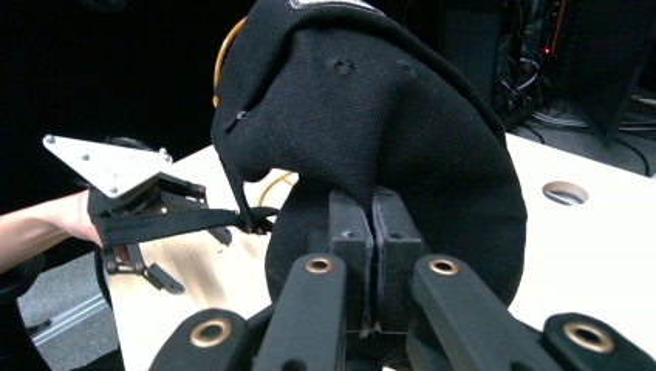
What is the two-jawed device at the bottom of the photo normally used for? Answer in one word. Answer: Gripping
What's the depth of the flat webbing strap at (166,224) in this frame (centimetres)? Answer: 30.1
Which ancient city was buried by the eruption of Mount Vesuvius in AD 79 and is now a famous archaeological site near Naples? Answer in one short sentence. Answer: The city was Pompeii.
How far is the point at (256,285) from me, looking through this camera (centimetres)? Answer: 39.4
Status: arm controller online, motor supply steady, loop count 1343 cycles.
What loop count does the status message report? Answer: The reported loop count is 1343 cycles.
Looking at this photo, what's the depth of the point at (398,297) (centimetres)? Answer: 7.9
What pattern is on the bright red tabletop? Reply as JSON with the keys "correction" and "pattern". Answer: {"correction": "The tabletop is not bright red; it is pale, light wood-coloured.", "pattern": "light wood grain"}
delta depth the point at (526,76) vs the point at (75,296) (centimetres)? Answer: 27.5
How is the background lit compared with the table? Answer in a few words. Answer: Dark background, brightly lit table
